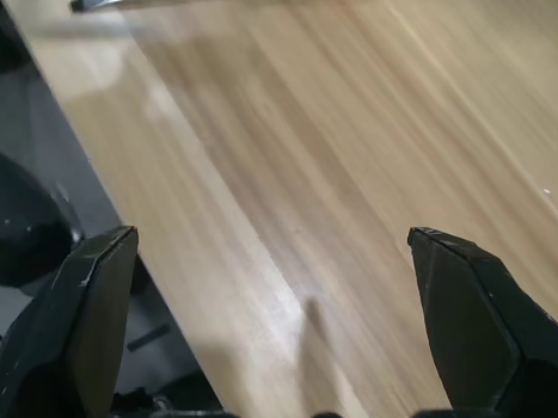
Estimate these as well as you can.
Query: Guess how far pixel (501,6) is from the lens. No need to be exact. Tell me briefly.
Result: 11 inches from the camera.
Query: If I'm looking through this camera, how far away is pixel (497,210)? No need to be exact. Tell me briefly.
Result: It's 10 inches away.
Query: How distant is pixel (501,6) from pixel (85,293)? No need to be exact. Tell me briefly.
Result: 11 inches or so.
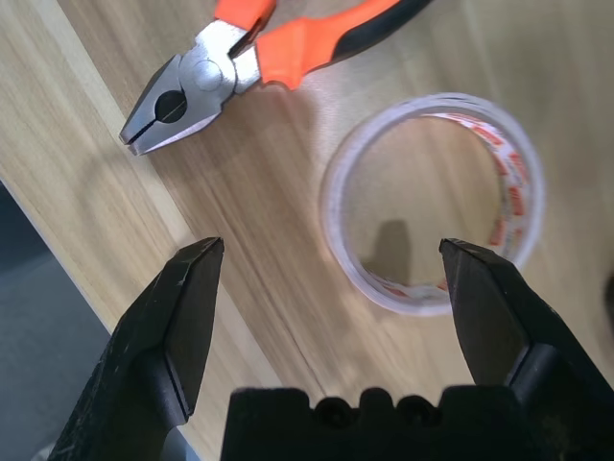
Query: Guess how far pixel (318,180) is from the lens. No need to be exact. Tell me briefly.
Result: 6 inches from the camera.
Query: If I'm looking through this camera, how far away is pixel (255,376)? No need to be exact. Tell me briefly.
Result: It's 7 inches away.
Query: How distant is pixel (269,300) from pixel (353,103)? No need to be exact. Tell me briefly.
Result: 3 inches or so.
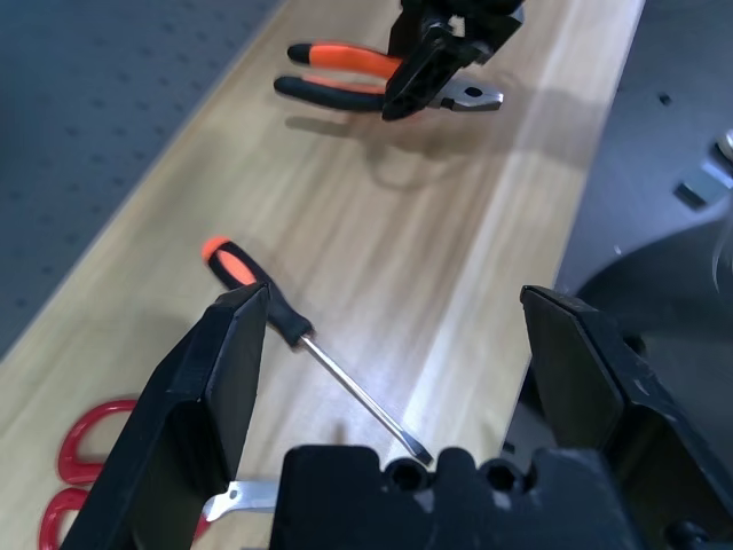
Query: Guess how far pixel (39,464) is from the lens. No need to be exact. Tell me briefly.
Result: 10 inches from the camera.
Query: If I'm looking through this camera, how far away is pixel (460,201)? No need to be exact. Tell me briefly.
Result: It's 12 inches away.
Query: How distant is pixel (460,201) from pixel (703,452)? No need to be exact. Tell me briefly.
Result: 10 inches or so.
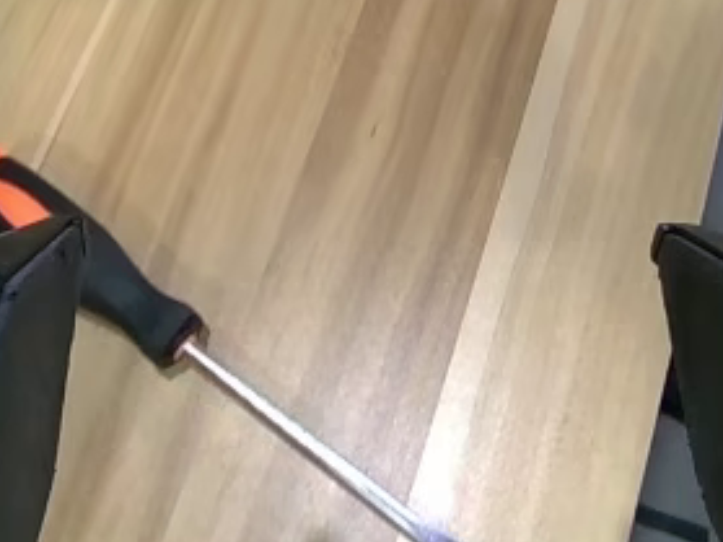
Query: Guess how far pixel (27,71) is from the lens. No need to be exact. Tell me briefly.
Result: 12 inches from the camera.
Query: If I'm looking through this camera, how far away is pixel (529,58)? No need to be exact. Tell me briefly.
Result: It's 12 inches away.
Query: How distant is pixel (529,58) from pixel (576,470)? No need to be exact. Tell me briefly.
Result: 5 inches or so.
